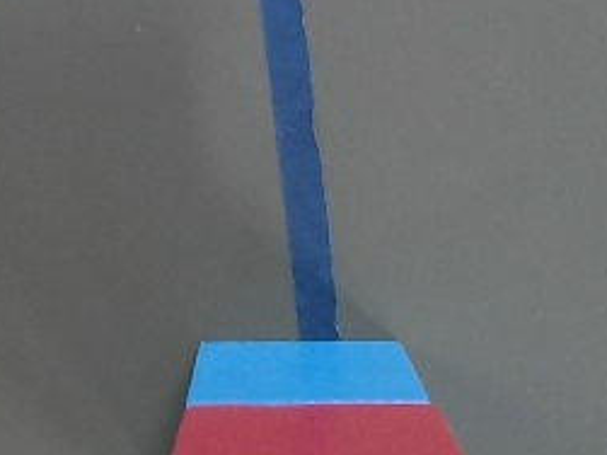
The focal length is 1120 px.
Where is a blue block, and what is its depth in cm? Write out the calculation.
Location: (233, 371)
Opposite edges: (194, 373), (417, 373)
Span in the image = 417 − 194 = 223 px
Real span ≈ 4.8 cm
Distance from the camera = focal length × real span / span in the image = 1120 × 4.8 / 223 = 24.1 cm
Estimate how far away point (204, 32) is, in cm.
26.6
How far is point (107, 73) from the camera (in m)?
0.27
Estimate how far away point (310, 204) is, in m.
0.27
